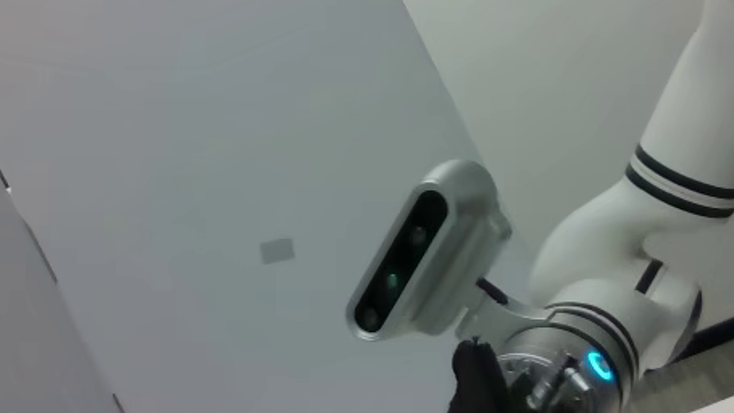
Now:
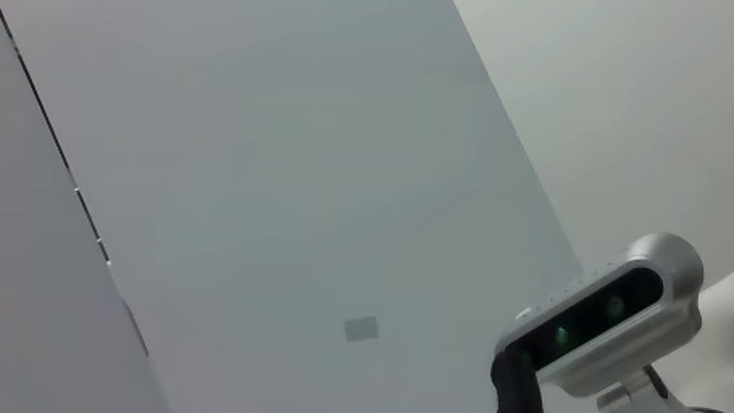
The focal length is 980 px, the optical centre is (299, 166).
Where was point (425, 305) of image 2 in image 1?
[340, 224]
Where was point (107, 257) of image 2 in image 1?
[6, 182]
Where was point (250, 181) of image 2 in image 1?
[157, 105]
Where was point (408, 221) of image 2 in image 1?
[322, 141]
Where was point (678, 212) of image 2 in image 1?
[576, 113]
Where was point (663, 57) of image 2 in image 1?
out of view
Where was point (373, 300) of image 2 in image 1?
[288, 222]
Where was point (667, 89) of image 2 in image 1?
out of view
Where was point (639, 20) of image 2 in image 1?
out of view
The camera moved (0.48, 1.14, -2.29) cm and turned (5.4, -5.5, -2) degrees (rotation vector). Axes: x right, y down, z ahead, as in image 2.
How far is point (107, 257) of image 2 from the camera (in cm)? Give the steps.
Match in image 1: (6, 182)
Lens distortion: small
Corrected for the turn = (6, 182) rotated by (-5.4, 5.5, 2) degrees = (103, 265)
Shift in y = 265 − 257 = 8 px, too small to triangulate
Depth by eye ≈ 97.4 cm
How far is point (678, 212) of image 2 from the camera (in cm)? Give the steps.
Match in image 1: (576, 113)
Lens distortion: small
Corrected for the turn = (576, 113) rotated by (-5.4, 5.5, 2) degrees = (681, 217)
Shift in y = 217 − 212 = 5 px, too small to triangulate
Depth by eye ≈ 215.0 cm
